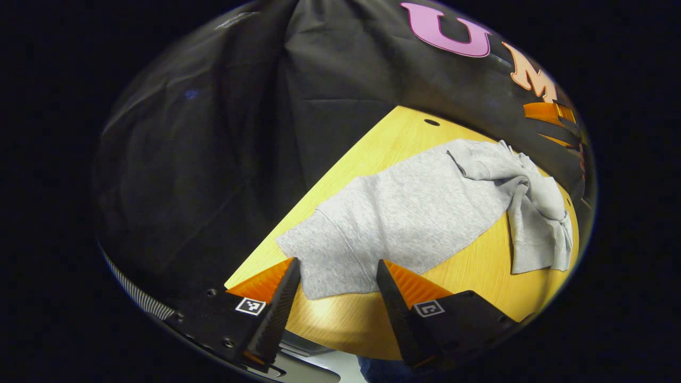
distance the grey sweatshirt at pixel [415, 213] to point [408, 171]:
91 mm.
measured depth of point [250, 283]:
89 mm.
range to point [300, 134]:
611 mm.
